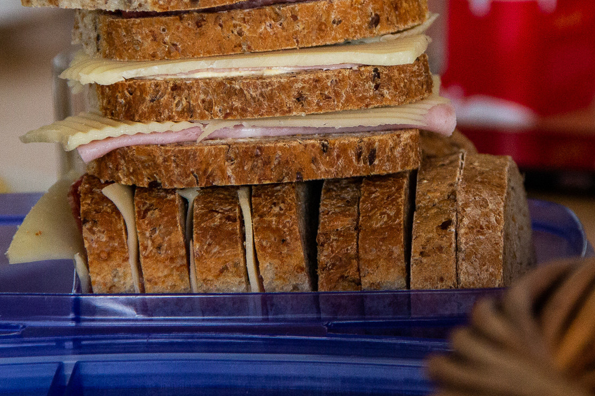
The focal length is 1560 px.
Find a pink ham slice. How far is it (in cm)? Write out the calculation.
Pixel: (235, 132)
Opposite edges: (78, 149), (454, 120)
Size in pixels = sqrt((454 - 78)^2 + (149 - 120)^2) = 377 px
Physical size: about 10.9 cm
Depth = focal length * physical size / size in pixels = 1560 * 10.9 / 377 = 45.1 cm
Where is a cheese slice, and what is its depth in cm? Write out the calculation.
Pixel: (329, 121)
Opposite edges: (22, 137), (446, 101)
Size in pixels = sqrt((446 - 22)^2 + (137 - 101)^2) = 426 px
Physical size: about 12.4 cm
Depth = focal length * physical size / size in pixels = 1560 * 12.4 / 426 = 45.4 cm
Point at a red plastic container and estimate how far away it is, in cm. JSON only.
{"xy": [525, 34], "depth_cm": 69.7}
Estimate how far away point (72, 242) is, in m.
0.444
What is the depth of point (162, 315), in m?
0.401
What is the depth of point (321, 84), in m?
0.454
